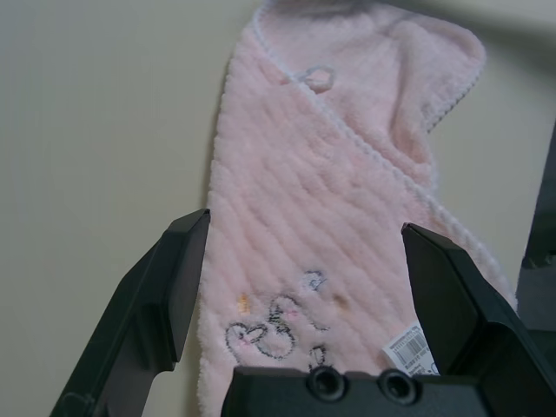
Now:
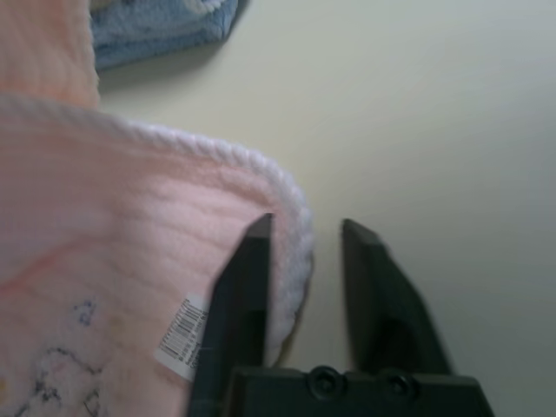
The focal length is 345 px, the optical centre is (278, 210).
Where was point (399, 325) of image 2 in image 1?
on the gripper
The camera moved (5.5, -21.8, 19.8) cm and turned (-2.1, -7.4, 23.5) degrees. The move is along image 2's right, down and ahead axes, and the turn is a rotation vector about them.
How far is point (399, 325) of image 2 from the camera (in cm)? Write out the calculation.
Match in image 1: it moves with the camera, so can't triangulate
Depth ≈ 8.2 cm
